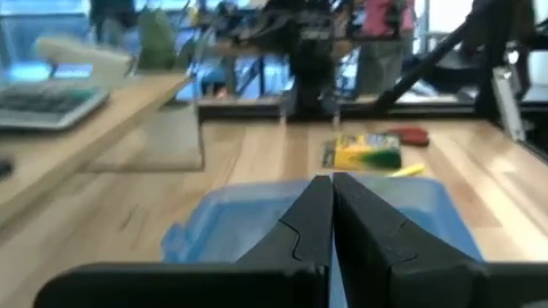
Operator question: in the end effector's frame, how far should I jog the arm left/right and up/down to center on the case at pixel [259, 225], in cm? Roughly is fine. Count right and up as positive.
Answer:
[-5, -20]
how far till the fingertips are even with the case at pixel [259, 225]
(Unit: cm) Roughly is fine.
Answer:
26
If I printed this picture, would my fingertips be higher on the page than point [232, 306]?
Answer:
yes
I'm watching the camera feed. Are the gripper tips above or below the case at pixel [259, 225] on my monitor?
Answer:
above
